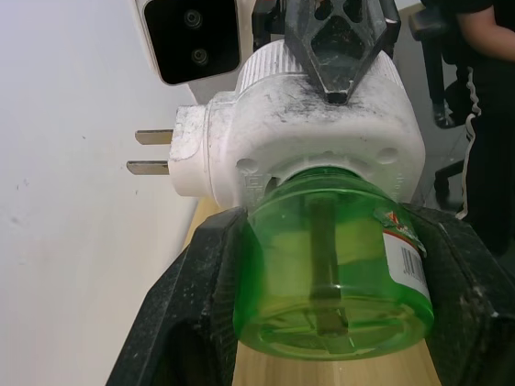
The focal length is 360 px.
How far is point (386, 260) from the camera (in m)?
0.07
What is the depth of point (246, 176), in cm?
9.9
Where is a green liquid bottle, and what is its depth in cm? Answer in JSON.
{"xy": [331, 282], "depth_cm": 6.5}
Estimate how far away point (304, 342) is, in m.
0.08
